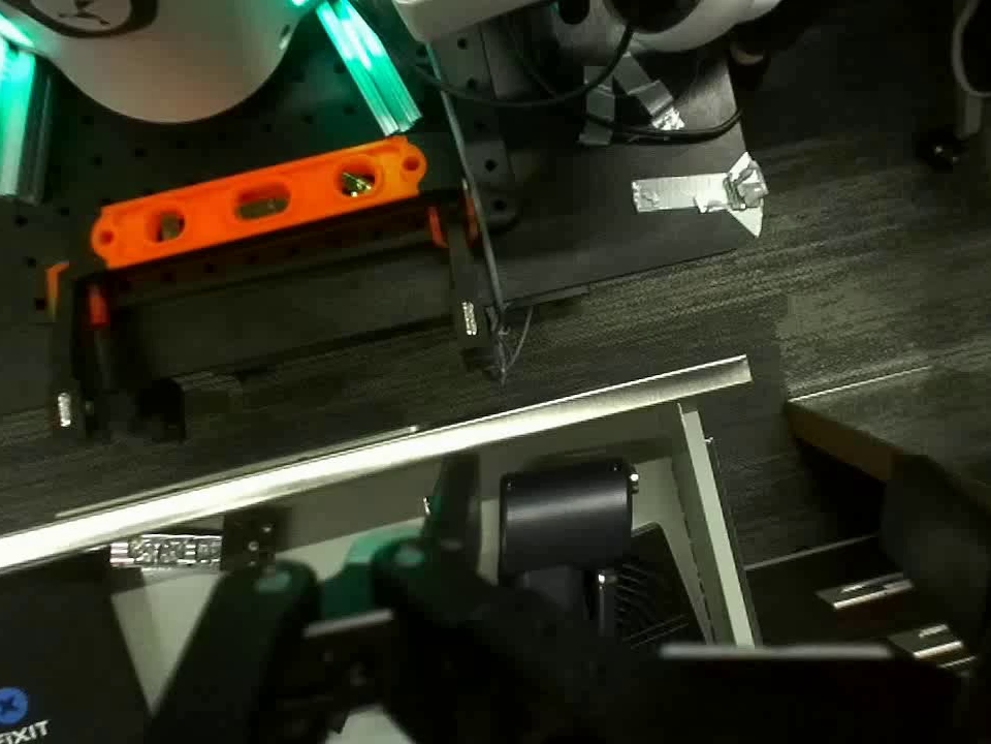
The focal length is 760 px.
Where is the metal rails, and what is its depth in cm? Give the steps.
Position in the image: (7, 125)
Edges: (5, 198), (24, 51)
Apparent size = sqrt((24 - 5)**2 + (198 - 51)**2) = 148 px
Real size ~ 8.4 cm
Distance = focal length * real size / apparent size = 760 * 8.4 / 148 = 43.1 cm
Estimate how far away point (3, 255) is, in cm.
45.9
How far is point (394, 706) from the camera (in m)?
0.11
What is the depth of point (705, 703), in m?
0.08
